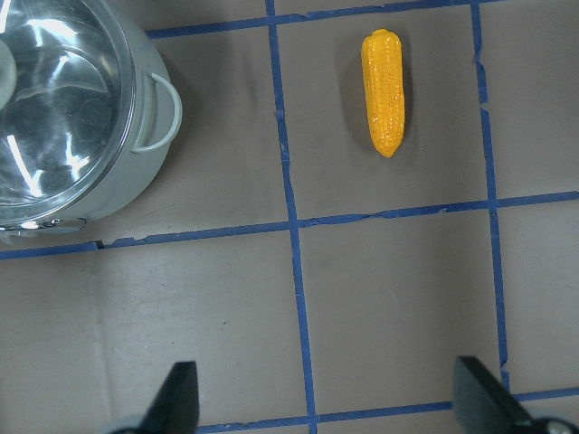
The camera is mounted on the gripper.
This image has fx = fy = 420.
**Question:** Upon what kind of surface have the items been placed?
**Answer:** A flat, greyish surface marked with blue lines.

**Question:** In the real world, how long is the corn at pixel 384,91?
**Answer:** About 13.8 centimeters.

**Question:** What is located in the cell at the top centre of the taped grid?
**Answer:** A yellow-orange, elongated object resembling corn or a carrot.

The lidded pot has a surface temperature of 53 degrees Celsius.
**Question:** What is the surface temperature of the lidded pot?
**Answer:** 53 degrees Celsius.

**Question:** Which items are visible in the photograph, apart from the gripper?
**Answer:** A lidded pot and a yellow-orange, elongated object.

